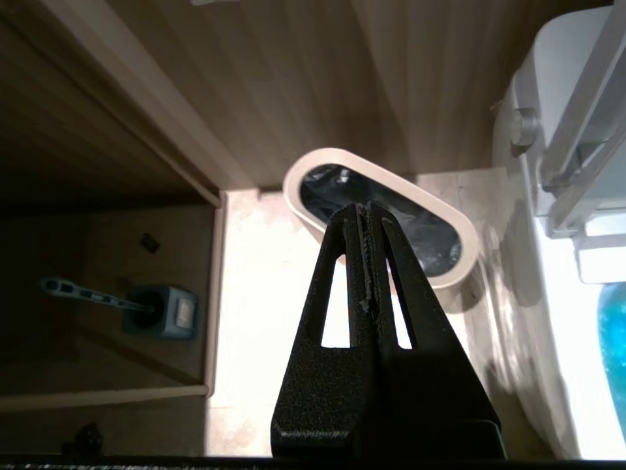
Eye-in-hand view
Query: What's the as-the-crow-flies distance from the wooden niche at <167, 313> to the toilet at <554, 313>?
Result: 712 millimetres
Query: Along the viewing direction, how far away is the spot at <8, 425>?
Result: 1034 millimetres
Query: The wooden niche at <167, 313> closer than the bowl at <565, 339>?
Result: No
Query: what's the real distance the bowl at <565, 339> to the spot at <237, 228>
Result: 772 millimetres
